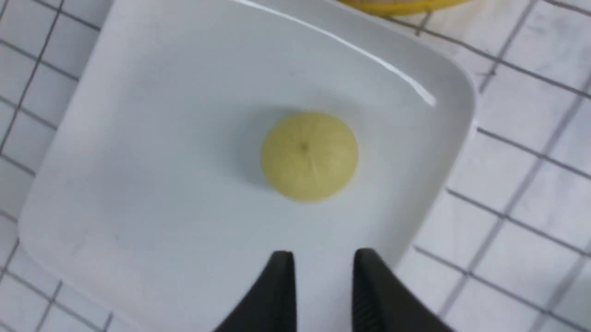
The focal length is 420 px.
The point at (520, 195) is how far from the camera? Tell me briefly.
23.7 cm, roughly.
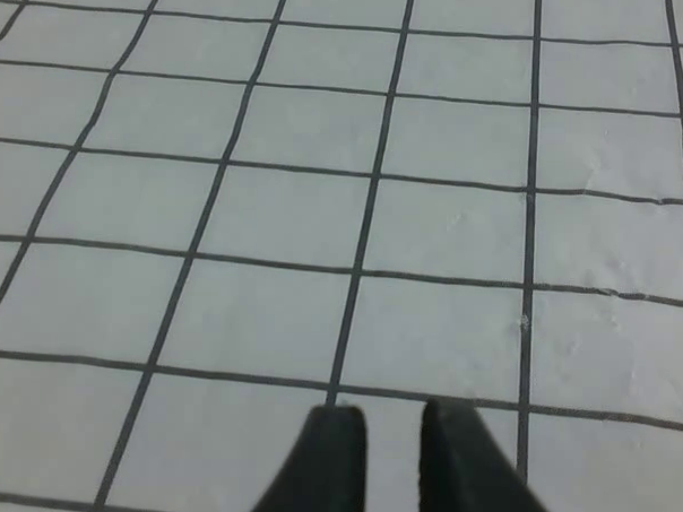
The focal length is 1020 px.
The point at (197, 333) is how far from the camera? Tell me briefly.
26.5 cm, roughly.
